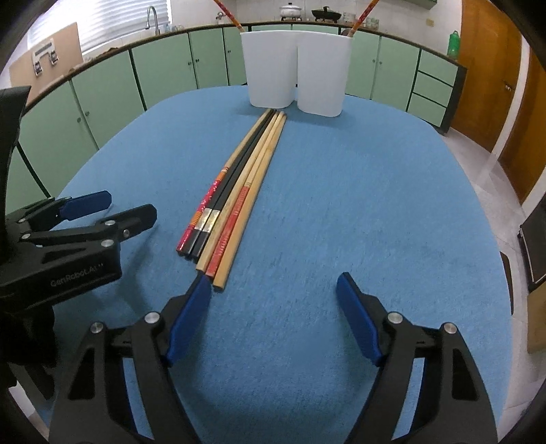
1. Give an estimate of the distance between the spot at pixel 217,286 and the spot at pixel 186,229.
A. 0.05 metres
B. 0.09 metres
A. 0.05 metres
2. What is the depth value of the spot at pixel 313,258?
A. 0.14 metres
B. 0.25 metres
A. 0.14 metres
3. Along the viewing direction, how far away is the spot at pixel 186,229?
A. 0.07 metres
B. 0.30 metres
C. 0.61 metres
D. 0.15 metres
D. 0.15 metres
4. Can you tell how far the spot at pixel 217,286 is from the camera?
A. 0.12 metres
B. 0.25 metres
A. 0.12 metres
